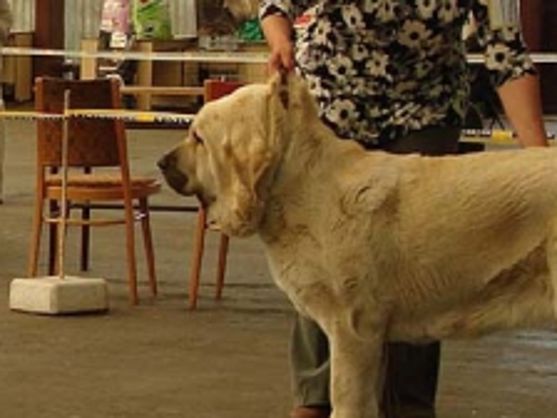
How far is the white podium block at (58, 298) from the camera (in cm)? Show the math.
Edges: (8, 295), (109, 295)
True size ≈ 37.2 cm
Apparent size = 109 − 8 = 101 px
Focal length ≈ 2170 px
Distance = focal length × true size ÷ apparent size = 2170 × 37.2 ÷ 101 = 799.2 cm
